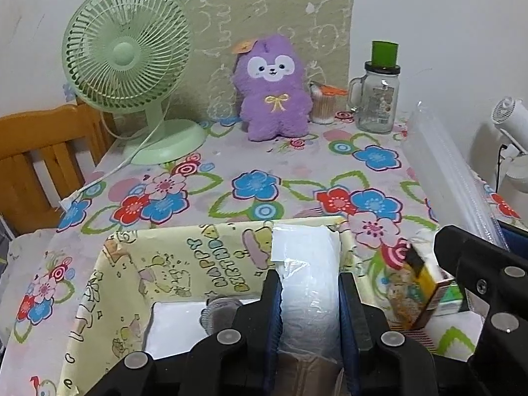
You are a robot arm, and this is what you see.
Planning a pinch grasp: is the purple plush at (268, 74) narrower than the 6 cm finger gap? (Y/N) N.
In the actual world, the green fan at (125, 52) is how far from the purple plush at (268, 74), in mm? 270 mm.
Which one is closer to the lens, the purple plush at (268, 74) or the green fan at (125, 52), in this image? The green fan.
